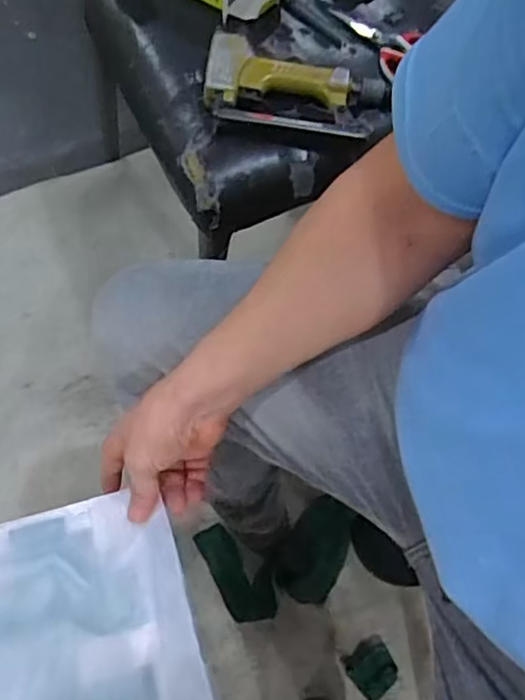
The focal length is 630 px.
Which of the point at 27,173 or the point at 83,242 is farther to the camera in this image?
the point at 27,173

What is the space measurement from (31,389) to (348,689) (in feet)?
2.174

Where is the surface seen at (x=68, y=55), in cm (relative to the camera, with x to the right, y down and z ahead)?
(-42.4, -64.3, 133.4)

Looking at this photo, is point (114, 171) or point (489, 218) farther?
point (114, 171)

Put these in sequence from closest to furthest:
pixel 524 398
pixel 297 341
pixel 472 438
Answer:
pixel 524 398 < pixel 472 438 < pixel 297 341

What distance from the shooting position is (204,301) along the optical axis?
55.7cm

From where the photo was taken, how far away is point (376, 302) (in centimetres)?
45.6

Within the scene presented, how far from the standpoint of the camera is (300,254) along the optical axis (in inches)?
17.61

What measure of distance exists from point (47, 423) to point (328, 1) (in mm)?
762

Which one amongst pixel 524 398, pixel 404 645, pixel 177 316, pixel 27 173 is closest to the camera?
pixel 524 398

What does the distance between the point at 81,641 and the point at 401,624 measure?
557mm

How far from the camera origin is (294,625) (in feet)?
3.082

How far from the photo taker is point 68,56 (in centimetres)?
133.5

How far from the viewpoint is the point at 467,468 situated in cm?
37.0

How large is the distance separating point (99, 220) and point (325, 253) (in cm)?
83.5

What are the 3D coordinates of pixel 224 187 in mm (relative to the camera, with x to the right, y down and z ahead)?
(-42, -183, 698)

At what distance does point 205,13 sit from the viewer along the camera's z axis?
2.671ft

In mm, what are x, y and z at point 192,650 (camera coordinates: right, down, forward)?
(-57, 240, 530)

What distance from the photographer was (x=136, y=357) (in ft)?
1.879

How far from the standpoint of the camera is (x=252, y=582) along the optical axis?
94.9cm

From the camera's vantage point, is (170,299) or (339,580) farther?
(339,580)

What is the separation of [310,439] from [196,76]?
0.471m

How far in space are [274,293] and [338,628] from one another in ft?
2.152
